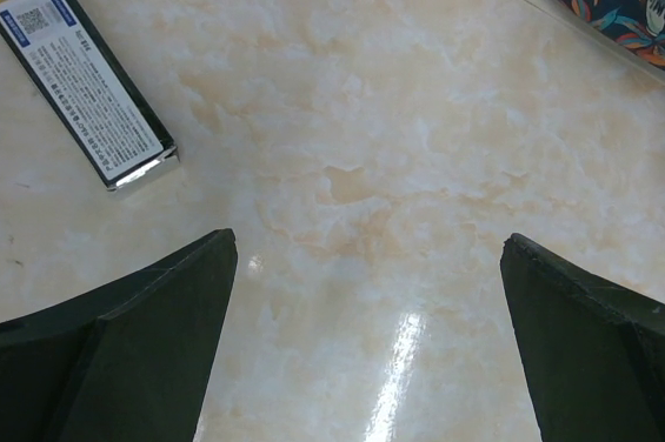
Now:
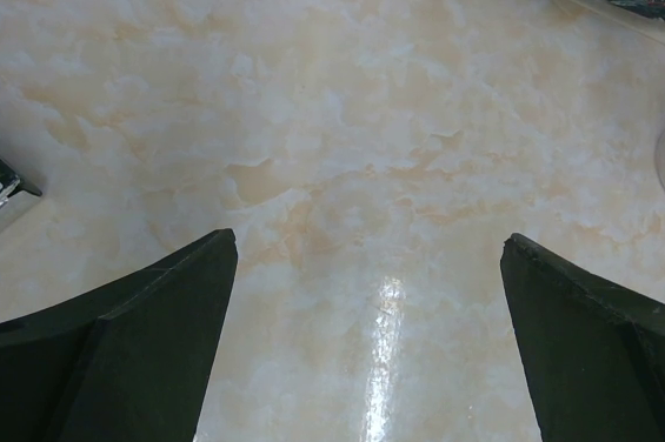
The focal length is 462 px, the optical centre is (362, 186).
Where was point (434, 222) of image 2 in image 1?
[493, 250]
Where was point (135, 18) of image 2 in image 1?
[275, 32]
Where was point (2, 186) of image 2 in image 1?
[163, 148]
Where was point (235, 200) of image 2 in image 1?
[328, 197]
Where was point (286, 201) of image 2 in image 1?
[369, 206]
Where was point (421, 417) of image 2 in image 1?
[453, 423]
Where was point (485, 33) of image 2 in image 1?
[563, 91]
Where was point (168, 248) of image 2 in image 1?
[267, 226]
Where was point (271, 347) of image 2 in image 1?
[335, 329]
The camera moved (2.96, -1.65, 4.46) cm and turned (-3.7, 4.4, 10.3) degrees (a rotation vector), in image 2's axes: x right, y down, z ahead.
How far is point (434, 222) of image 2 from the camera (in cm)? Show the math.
Match in image 1: (493, 250)
Lens distortion: small
With the camera's turn undone = (493, 250) rotated by (3.7, -4.4, -10.3) degrees = (461, 198)
Disparity in x = 461 − 434 = 27 px
Pixels from centre = 461 − 362 = 99 px
Depth = (focal length × move right − pixels from centre × move ahead) ÷ disparity = (462 × 2.96 − 99 × 4.46) ÷ 27 = (1367.52 − 441.54) ÷ 27 = 925.98 ÷ 27 = 34.3 cm
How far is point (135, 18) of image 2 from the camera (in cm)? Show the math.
Match in image 1: (275, 32)
Lens distortion: small
With the camera's turn undone = (275, 32) rotated by (3.7, -4.4, -10.3) degrees = (205, 17)
Disparity in x = 205 − 135 = 70 px
Pixels from centre = 205 − 362 = -157 px
Depth = (focal length × move right − pixels from centre × move ahead) ÷ disparity = (462 × 2.96 − (-157) × 4.46) ÷ 70 = (1367.52 − (-700.22)) ÷ 70 = 2067.74 ÷ 70 = 29.5 cm
